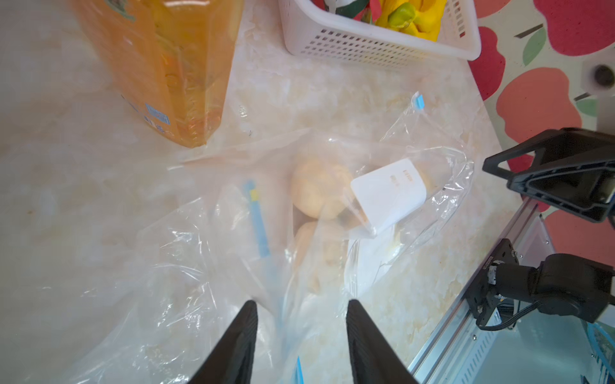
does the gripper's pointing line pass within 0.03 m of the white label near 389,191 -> No
